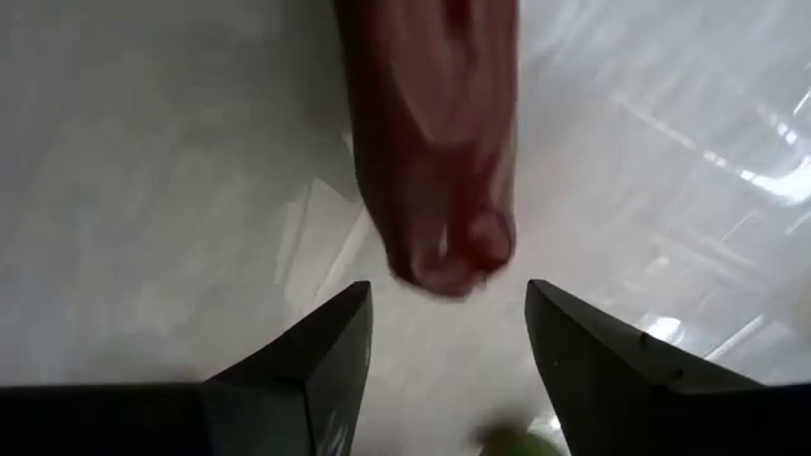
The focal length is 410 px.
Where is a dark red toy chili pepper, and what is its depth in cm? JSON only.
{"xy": [428, 48], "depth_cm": 8.1}
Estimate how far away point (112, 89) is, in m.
0.100
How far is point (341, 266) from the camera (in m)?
0.143
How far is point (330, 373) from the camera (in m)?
0.071
